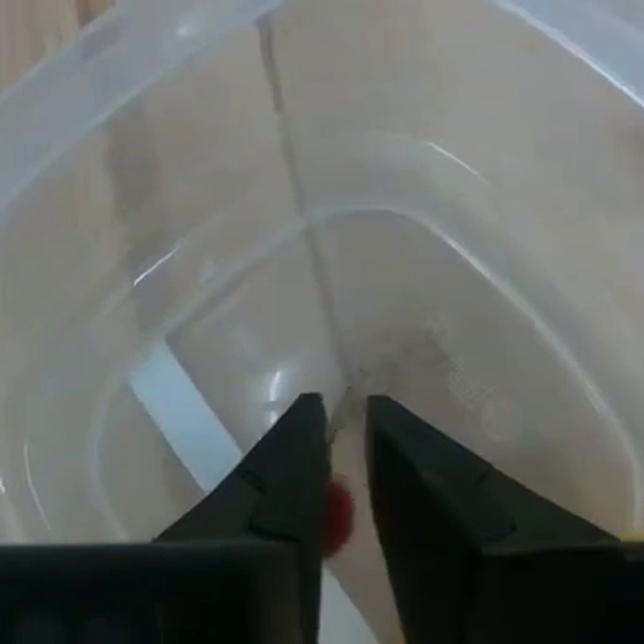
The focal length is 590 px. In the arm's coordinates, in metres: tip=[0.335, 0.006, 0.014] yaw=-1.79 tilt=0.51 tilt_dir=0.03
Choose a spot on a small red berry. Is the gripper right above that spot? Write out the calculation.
Small red berry: pixel (342, 512)
Where the gripper would land: (364, 415)
Gap right in the picture: about -0.004 m
Gap up in the picture: about -0.021 m
Picture right, in the arm's axes = (cos(yaw), sin(yaw)) = (cos(-1.79), sin(-1.79)) = (-0.217, -0.976)
Picture up, in the arm's axes = (-sin(yaw), cos(yaw)) = (0.976, -0.217)
Move = gap right * picture right + gap up * picture up = -0.004 * (-0.217, -0.976) + (-0.021) * (0.976, -0.217) = (-0.020, 0.008) m
Target = tip + move = (0.335, 0.006) + (-0.020, 0.008) = (0.315, 0.014) m
Length of the move = sqrt((-0.020)^2 + 0.008^2) = 0.022 m
Lined up (within 0.02 m)? 0.022 >= 0.02, so no
